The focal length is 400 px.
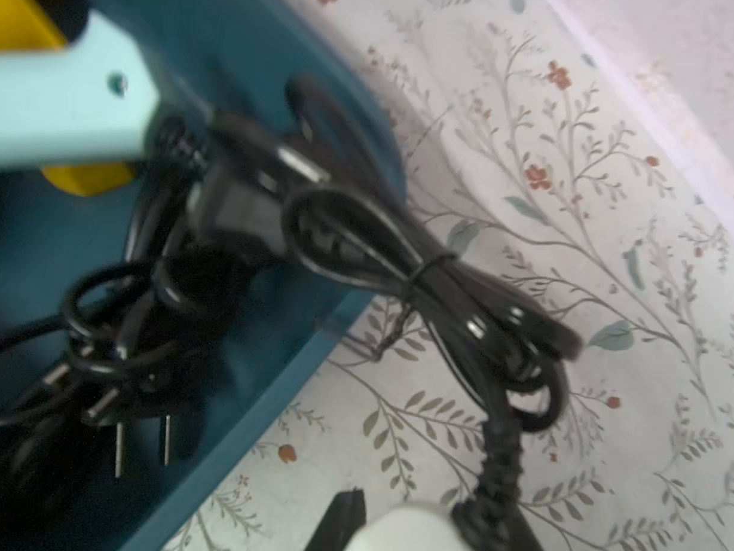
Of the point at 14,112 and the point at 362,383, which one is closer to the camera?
the point at 14,112

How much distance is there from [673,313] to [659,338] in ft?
0.07

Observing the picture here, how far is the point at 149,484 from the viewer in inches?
5.56

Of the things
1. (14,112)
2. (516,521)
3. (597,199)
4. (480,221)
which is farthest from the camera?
(597,199)

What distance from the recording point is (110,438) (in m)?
0.14

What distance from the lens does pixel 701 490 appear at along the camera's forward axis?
0.594 ft

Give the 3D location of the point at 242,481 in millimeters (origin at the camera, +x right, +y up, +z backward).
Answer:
(-43, -68, -147)

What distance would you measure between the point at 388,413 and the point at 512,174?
0.14 m

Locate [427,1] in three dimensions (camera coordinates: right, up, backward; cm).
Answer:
(3.7, 15.0, -23.8)

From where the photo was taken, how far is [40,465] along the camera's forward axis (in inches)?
5.02

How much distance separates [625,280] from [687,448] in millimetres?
88

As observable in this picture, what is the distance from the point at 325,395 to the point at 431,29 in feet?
0.65

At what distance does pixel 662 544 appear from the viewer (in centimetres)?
16.9

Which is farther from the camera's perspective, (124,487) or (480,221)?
(480,221)

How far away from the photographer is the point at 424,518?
0.07 meters

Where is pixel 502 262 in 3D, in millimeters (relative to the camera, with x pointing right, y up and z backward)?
(70, 6, -196)

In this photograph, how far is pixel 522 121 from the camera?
227mm

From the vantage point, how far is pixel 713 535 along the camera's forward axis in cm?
17.5

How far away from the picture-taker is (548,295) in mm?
196

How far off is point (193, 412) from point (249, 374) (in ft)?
0.07

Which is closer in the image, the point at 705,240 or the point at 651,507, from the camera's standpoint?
the point at 651,507

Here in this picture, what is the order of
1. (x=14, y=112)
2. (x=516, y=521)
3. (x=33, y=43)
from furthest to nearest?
(x=33, y=43) → (x=14, y=112) → (x=516, y=521)

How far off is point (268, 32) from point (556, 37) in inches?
7.98
